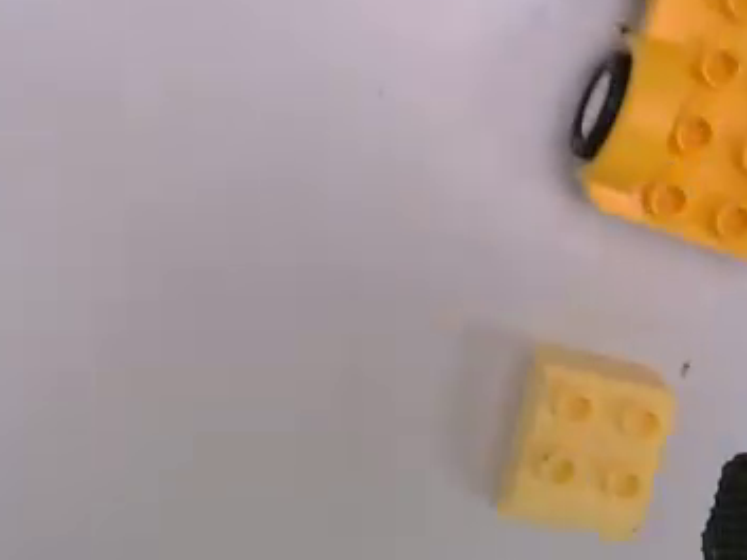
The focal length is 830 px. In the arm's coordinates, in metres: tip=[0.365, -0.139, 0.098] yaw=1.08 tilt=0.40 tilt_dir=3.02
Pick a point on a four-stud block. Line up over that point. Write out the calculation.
Four-stud block: at (589, 442)
Spot straight below the gripper: (389, 293)
Offset right in the picture ≈ 0.050 m
Offset up in the picture ≈ -0.034 m
Picture right, in the arm's axes = (cos(yaw), sin(yaw)) = (cos(1.08), sin(1.08)) = (0.471, 0.882)
Picture up, in the arm's axes = (-sin(yaw), cos(yaw)) = (-0.882, 0.471)
Move = offset right * picture right + offset up * picture up = 0.050 * (0.471, 0.882) + (-0.034) * (-0.882, 0.471) = (0.054, 0.028) m
Target = tip + move = (0.365, -0.139) + (0.054, 0.028) = (0.419, -0.111) m
Length of the move = sqrt(0.054^2 + 0.028^2) = 0.061 m
Lined up before moving (within 0.02 m)? 0.061 >= 0.02, so no
